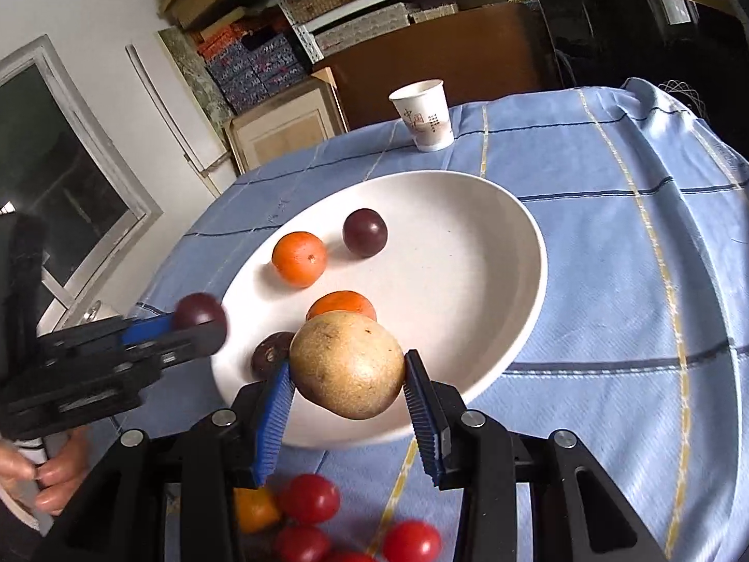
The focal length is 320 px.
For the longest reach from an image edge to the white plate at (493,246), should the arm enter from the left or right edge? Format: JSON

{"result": "left"}

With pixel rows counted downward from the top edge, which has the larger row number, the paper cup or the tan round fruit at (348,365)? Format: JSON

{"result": "the tan round fruit"}

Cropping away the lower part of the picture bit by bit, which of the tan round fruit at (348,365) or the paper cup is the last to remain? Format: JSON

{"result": "the paper cup"}

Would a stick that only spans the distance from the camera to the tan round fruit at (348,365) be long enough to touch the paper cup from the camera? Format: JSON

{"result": "no"}

